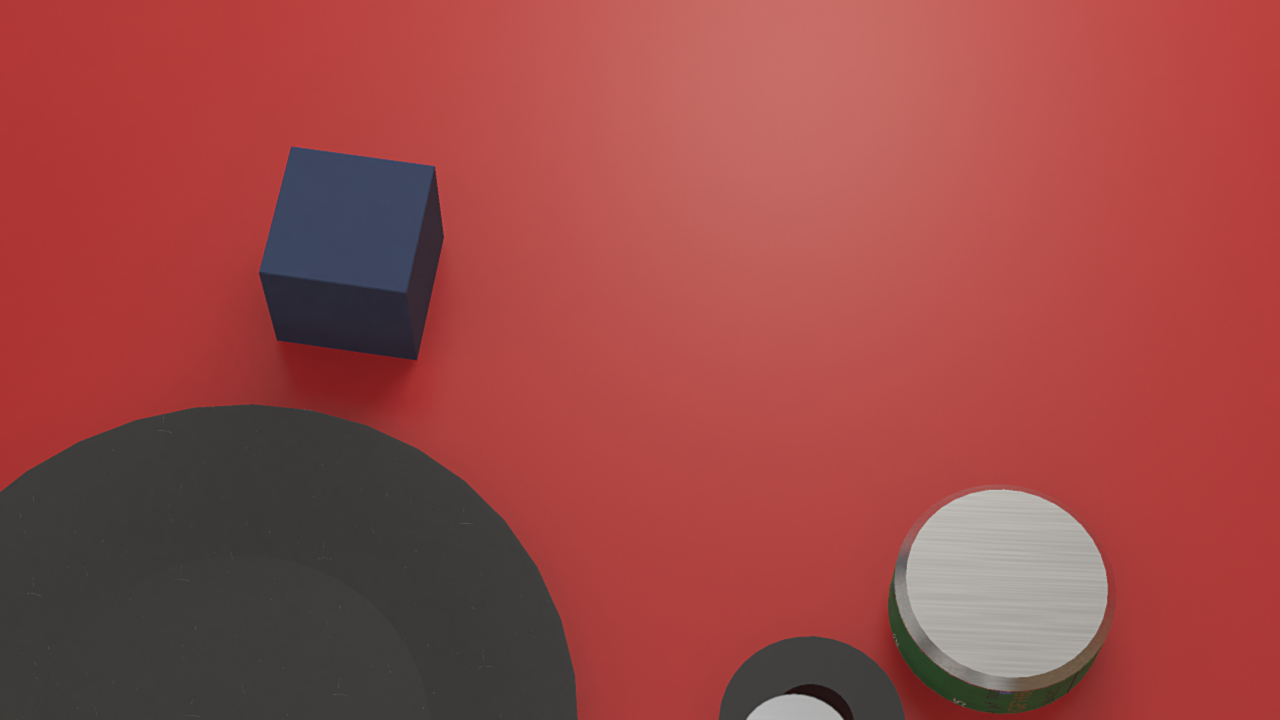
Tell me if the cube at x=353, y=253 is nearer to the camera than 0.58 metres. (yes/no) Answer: No.
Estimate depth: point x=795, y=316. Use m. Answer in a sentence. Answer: The distance from the camera to point x=795, y=316 comes out to 1.030 metres.
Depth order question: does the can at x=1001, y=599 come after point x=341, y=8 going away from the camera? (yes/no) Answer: No.
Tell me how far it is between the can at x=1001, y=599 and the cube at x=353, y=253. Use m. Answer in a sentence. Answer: The distance of the can at x=1001, y=599 from the cube at x=353, y=253 is about 0.287 metres.
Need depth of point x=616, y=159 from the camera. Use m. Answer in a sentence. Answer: Measured from the camera, point x=616, y=159 is 1.063 metres away.
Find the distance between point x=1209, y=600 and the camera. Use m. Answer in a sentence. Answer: The distance from the camera to point x=1209, y=600 comes out to 0.974 metres.
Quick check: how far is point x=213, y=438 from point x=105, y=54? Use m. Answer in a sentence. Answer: In the real scene, point x=213, y=438 and point x=105, y=54 are separated by 0.208 metres, point to point.
